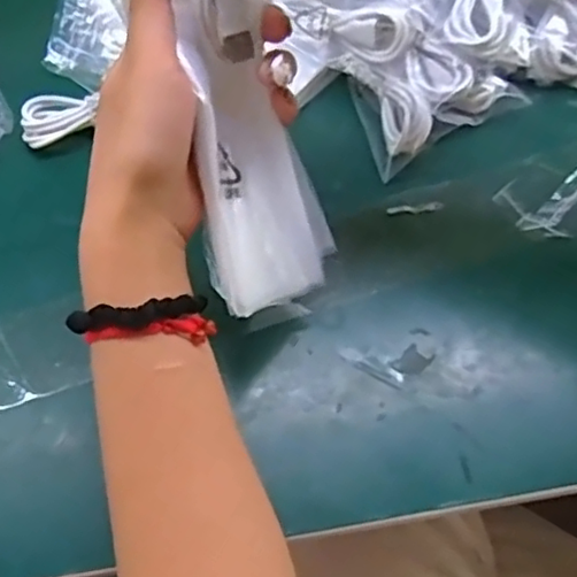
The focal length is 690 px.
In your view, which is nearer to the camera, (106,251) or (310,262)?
(106,251)

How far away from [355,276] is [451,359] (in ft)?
0.225

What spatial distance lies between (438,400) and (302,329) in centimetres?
7.9

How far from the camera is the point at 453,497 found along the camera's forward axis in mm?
345

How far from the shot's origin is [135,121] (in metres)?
0.278

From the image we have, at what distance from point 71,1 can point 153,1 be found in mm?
219

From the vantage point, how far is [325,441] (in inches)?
13.94

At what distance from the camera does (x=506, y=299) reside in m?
0.399

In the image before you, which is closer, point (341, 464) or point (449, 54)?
point (341, 464)

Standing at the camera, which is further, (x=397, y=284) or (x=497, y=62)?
(x=497, y=62)

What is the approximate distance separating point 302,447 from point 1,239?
0.219 m

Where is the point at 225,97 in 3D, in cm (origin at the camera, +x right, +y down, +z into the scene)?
(-3.0, -8.6, 32.3)

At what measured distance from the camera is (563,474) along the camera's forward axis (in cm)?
35.4

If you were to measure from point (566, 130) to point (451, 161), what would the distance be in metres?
0.080

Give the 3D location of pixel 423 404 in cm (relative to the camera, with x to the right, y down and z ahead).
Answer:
(6.8, 6.1, 36.7)

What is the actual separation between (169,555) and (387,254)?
0.699ft

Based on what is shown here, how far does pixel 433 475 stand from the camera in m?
0.351

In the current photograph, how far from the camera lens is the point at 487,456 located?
0.355 m

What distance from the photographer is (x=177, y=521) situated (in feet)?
0.926

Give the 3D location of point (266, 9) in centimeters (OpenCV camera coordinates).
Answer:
(-1.2, -12.5, 32.9)

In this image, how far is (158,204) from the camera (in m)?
0.294

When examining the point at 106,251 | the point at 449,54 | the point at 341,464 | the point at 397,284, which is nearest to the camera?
the point at 106,251

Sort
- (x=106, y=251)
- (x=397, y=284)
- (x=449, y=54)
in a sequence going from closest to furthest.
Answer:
(x=106, y=251)
(x=397, y=284)
(x=449, y=54)
